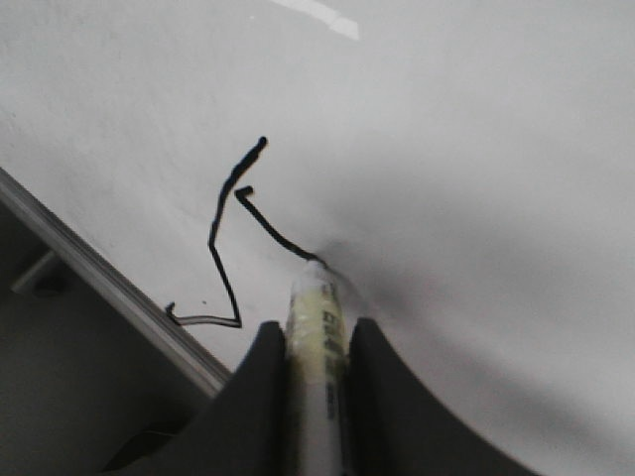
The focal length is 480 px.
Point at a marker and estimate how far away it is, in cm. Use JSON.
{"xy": [316, 342], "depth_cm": 10.0}
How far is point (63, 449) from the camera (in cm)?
100.1
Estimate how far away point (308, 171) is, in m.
0.182
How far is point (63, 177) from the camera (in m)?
0.271
